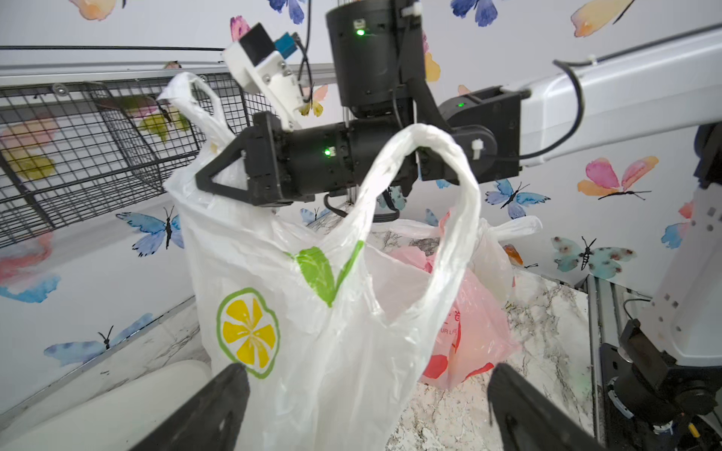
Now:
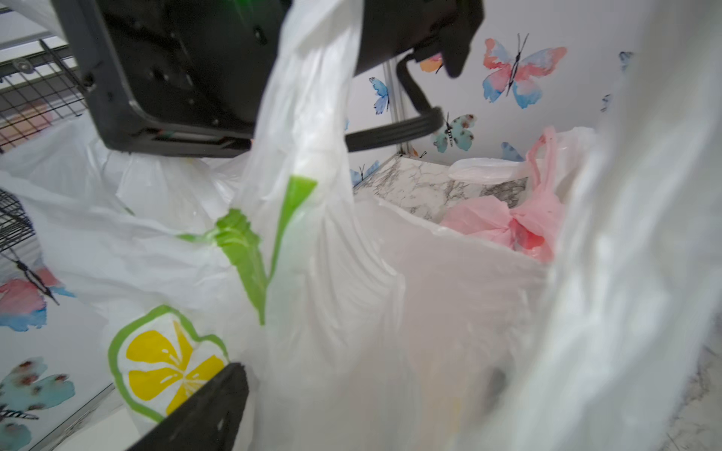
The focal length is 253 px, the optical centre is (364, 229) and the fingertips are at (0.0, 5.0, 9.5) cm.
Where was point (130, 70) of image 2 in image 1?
[280, 179]
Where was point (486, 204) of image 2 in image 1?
[412, 251]
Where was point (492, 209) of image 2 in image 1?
[416, 255]
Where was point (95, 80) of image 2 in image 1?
[260, 178]
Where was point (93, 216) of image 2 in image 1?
[239, 231]
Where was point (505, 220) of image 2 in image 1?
[423, 262]
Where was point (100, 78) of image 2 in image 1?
[265, 179]
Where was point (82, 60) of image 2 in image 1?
[258, 169]
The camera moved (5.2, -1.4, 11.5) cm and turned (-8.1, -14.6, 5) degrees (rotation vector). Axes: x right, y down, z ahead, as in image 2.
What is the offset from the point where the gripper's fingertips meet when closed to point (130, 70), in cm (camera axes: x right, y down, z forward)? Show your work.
Match in image 1: (280, 179)
Lens distortion: small
With the camera's turn undone = (280, 179) rotated by (8.1, 14.6, -5) degrees = (340, 149)
Disparity in x = 340 - 130 = 210 px
Pixels from centre = 340 - 364 = -24 px
Depth = (focal length × move right - pixels from centre × move ahead) / disparity = (253 × 5.2 - (-24) × 11.5) / 210 = (1315.6 - (-276)) / 210 = 1591.6 / 210 = 7.6 cm
Right of the camera ≈ -7.1 cm
Down from the camera ≈ -4.5 cm
From the fingertips = (right, down, depth) - fingertips = (-7.1, -4.5, 7.6) - (0.0, 5.0, 9.5) = (-7.1, -9.5, -1.9) cm
Between the fingers? no
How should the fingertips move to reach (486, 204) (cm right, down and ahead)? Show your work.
Match in image 1: (412, 251)
Lens distortion: small
With the camera's turn undone = (412, 251) rotated by (8.1, 14.6, -5) degrees = (484, 208)
Disparity in y = 208 - 204 = 4 px, too small to triangulate
Depth ≈ 29.0 cm
Right of the camera ≈ 13.9 cm
Down from the camera ≈ -2.7 cm
From the fingertips = (right, down, depth) - fingertips = (13.9, -2.7, 29.0) - (0.0, 5.0, 9.5) = (13.9, -7.7, 19.5) cm
Between the fingers? no
